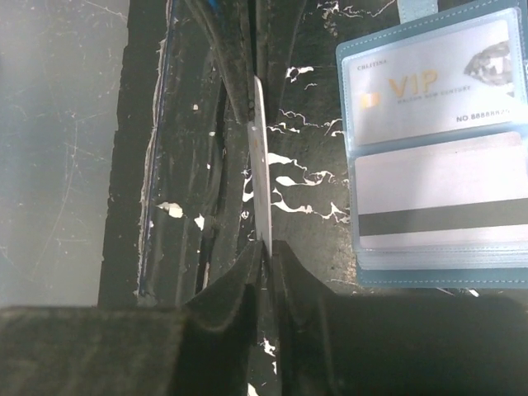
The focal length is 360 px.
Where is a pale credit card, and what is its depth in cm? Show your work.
Position in the image: (431, 86)
Endpoints: (427, 36), (442, 131)
Size in the image = √((442 − 427)² + (131 − 36)²) = 96 px
Physical size ≈ 5.7 cm
Depth = focal length × physical size / size in the image = 360 × 5.7 / 96 = 21.4 cm
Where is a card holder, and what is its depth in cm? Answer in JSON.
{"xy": [451, 223], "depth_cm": 18.8}
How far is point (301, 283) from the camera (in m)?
0.098
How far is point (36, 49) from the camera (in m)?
0.417
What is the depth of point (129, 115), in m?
0.338
